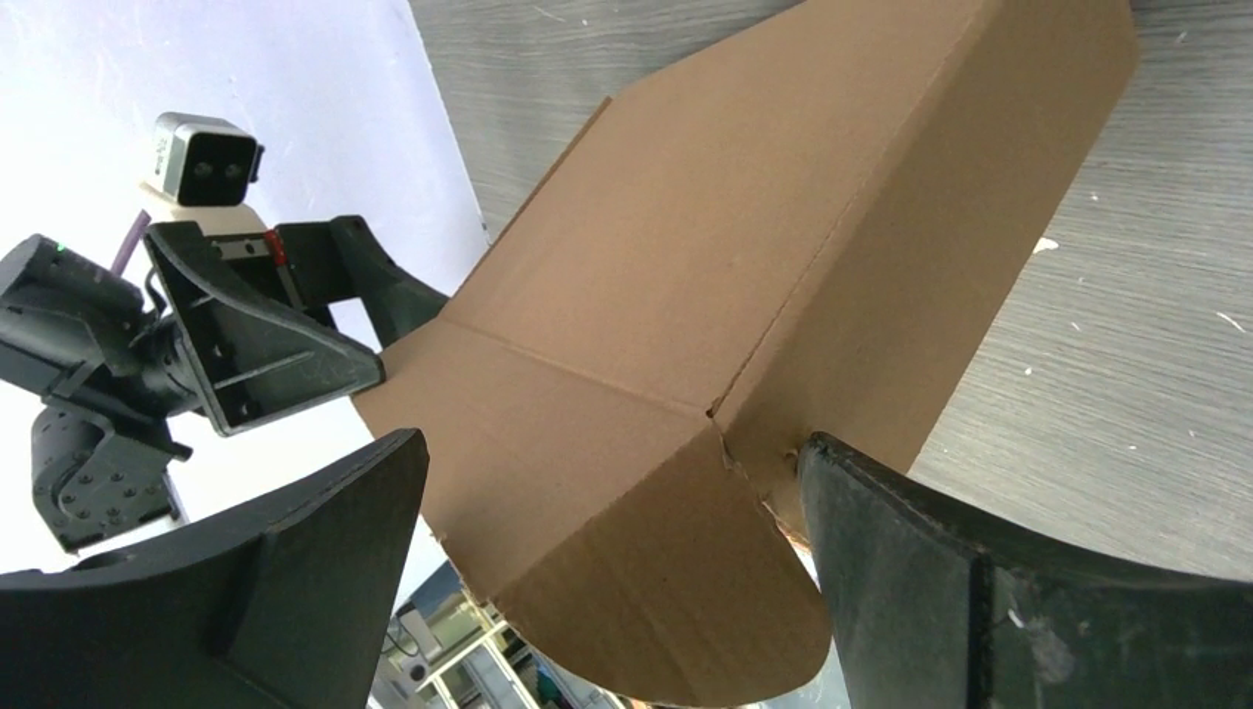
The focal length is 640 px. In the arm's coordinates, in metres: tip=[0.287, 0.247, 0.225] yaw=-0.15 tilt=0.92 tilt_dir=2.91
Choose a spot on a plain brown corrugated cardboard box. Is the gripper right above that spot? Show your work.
Plain brown corrugated cardboard box: pixel (733, 294)
Spot straight below the gripper: (605, 439)
Error right in the image ≈ -0.004 m
Error up in the image ≈ 0.020 m
Image right, in the arm's axes = (cos(yaw), sin(yaw)) = (cos(-0.15), sin(-0.15)) = (0.989, -0.149)
Image up, in the arm's axes = (-sin(yaw), cos(yaw)) = (0.149, 0.989)
Move = error right × image right + error up × image up = -0.004 × (0.989, -0.149) + 0.020 × (0.149, 0.989) = (-0.001, 0.020) m
New position = tip + move = (0.287, 0.247) + (-0.001, 0.020) = (0.286, 0.267) m
Length of the move = √((-0.001)² + 0.020²) = 0.02002 m
Lined up (within 0.02 m)? 0.02002 ≥ 0.02, so no
